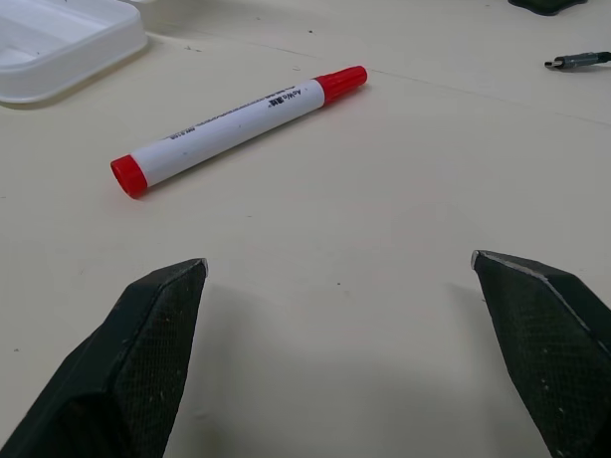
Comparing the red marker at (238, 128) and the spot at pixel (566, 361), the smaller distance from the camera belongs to the spot at pixel (566, 361).
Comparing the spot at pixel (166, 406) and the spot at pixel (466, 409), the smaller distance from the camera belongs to the spot at pixel (166, 406).
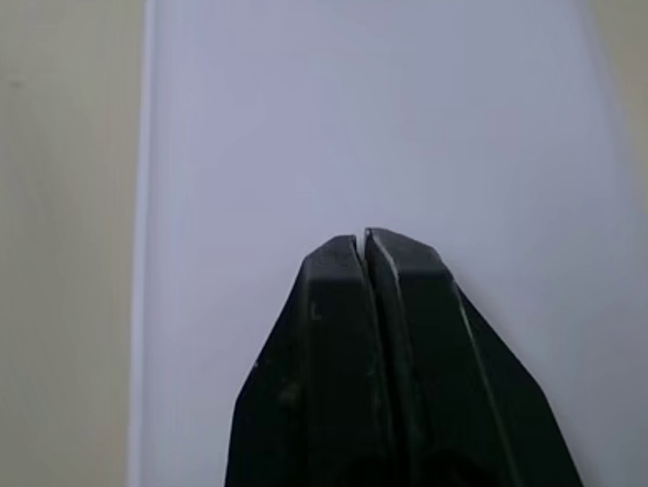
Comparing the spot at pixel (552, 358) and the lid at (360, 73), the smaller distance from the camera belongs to the spot at pixel (552, 358).
